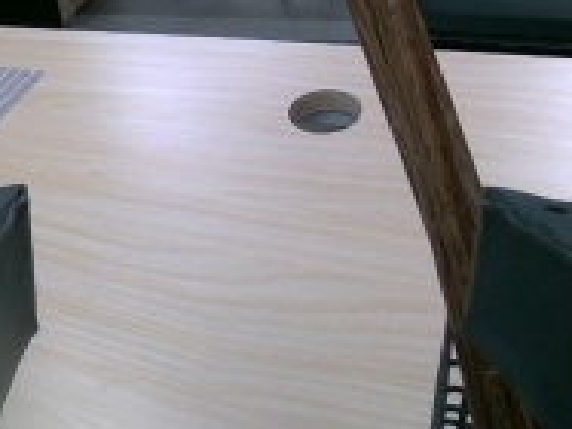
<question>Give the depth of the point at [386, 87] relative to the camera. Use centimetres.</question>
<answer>17.7cm.</answer>
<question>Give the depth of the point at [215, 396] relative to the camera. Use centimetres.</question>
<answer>31.2cm.</answer>
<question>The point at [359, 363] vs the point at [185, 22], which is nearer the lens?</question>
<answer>The point at [359, 363].</answer>
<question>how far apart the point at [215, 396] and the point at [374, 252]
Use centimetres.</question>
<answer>11.6cm.</answer>
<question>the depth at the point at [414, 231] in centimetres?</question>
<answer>37.6cm.</answer>
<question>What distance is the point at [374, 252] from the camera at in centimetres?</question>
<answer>36.7cm.</answer>
